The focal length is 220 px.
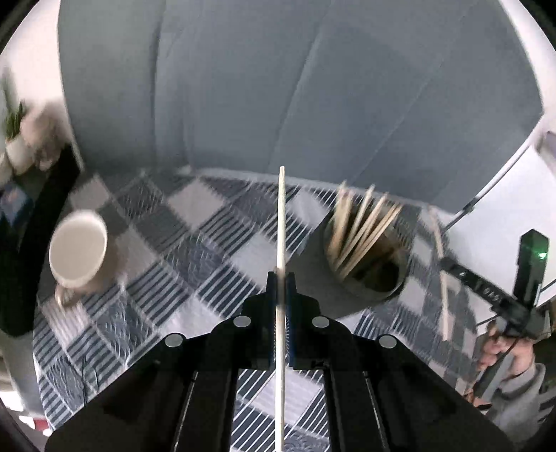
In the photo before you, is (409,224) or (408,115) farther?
(409,224)

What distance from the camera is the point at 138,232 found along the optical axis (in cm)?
28.7

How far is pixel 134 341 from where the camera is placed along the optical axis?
207 millimetres

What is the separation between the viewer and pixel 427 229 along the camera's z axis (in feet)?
1.75

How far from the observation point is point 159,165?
353mm

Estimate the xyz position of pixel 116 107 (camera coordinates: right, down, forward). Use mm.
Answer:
(-250, -182, 232)

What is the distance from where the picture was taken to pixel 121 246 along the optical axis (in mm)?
266

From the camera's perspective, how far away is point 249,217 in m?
0.37

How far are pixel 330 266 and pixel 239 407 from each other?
22.2 cm

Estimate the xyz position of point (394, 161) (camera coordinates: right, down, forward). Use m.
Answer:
(0.250, -0.139, 0.410)

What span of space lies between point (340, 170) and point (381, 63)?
0.773 feet

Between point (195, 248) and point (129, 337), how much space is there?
16.4 centimetres

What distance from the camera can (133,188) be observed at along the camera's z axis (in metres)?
0.32

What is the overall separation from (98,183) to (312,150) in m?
0.41

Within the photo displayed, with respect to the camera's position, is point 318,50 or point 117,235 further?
point 117,235

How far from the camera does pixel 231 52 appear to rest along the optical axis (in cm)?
20.9

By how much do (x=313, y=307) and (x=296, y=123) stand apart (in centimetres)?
30.7

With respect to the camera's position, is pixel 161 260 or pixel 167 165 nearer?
pixel 161 260

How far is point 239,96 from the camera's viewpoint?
26.9cm

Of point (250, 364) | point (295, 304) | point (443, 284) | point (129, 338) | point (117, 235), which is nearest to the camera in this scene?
point (250, 364)

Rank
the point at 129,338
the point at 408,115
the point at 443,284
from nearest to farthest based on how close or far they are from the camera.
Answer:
the point at 129,338
the point at 408,115
the point at 443,284

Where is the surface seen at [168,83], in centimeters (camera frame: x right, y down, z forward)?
(-15.3, -19.7, 22.8)

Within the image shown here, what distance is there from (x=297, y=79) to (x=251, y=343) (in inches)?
12.17
